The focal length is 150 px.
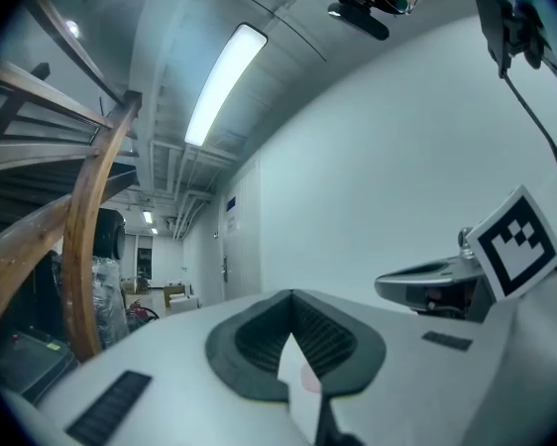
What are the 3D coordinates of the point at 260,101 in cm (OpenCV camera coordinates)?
(-19.7, -116.8, 121.0)

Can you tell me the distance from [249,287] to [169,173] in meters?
1.846

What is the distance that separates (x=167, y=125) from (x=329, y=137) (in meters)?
1.742

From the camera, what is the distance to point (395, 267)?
1.505 feet

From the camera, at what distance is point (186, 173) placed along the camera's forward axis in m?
2.182

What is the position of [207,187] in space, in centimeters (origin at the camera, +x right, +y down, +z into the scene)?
(-122.7, -60.0, 244.9)

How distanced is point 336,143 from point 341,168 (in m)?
0.164

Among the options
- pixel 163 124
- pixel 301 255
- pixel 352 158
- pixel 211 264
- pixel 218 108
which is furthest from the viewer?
pixel 211 264

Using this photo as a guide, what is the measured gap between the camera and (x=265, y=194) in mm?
1189

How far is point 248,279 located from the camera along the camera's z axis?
4.229 ft

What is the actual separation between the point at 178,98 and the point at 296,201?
58.68 inches

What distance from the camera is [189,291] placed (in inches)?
142.71

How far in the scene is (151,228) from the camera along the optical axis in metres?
3.248

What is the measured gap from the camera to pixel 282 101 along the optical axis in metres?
1.161

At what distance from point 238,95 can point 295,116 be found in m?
0.637

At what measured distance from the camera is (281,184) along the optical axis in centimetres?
103.5

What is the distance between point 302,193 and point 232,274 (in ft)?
3.960

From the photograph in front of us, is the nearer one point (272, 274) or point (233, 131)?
point (272, 274)

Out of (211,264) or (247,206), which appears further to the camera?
(211,264)

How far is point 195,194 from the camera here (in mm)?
2324

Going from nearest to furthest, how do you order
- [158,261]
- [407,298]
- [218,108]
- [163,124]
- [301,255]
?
1. [407,298]
2. [301,255]
3. [218,108]
4. [163,124]
5. [158,261]

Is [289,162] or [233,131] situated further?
[233,131]

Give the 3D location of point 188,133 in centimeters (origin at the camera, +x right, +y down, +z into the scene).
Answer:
(-82.0, -79.7, 113.5)
